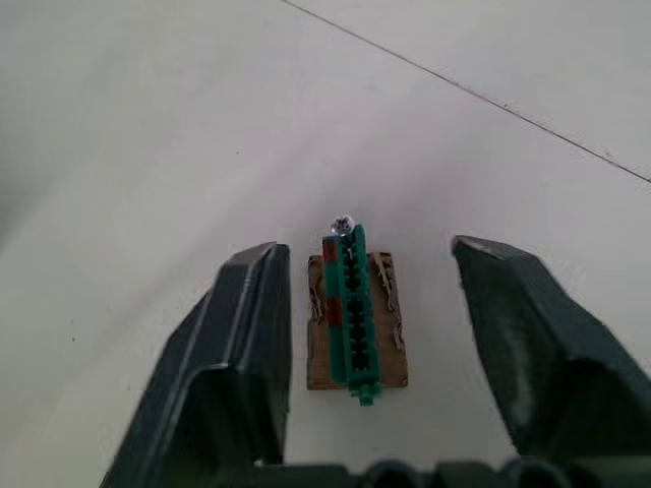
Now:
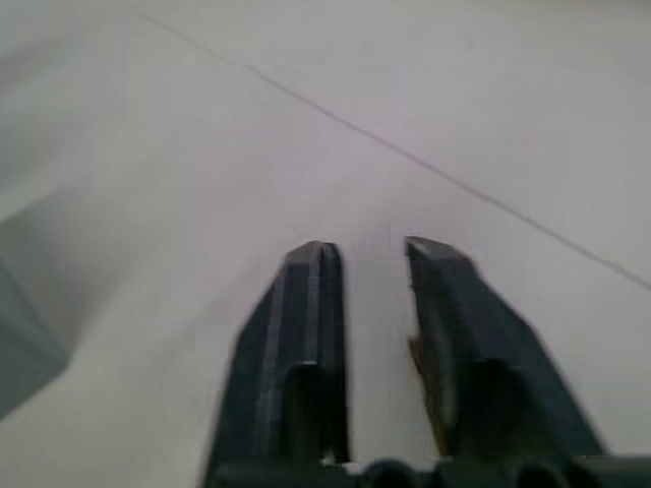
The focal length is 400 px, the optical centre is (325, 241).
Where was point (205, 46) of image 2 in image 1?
out of view
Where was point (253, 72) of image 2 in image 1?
out of view
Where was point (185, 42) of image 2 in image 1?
out of view
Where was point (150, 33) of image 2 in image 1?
out of view
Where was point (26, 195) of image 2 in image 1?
out of view
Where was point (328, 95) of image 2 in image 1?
out of view
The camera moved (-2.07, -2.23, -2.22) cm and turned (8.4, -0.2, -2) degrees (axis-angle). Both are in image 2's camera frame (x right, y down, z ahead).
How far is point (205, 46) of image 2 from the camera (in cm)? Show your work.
In image 1: out of view, so can't triangulate
Depth by eye ≈ 29.3 cm
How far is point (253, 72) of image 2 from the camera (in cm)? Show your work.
In image 1: out of view, so can't triangulate
Depth by eye ≈ 26.7 cm
